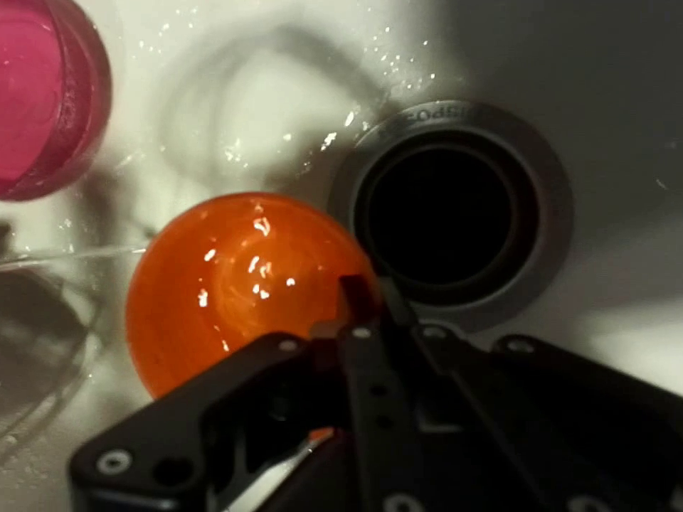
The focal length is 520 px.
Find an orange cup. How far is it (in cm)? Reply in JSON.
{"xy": [242, 267], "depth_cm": 20.9}
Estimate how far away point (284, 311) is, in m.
0.210
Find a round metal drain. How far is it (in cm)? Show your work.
Pixel: (451, 198)
Opposite edges: (384, 122), (540, 291)
Apparent size = √((540 - 384)² + (291 - 122)²) = 230 px
Real size ≈ 11.0 cm
Depth = focal length · real size / apparent size = 520 · 11.0 / 230 = 24.9 cm
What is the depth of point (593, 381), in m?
0.107
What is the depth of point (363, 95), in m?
0.257
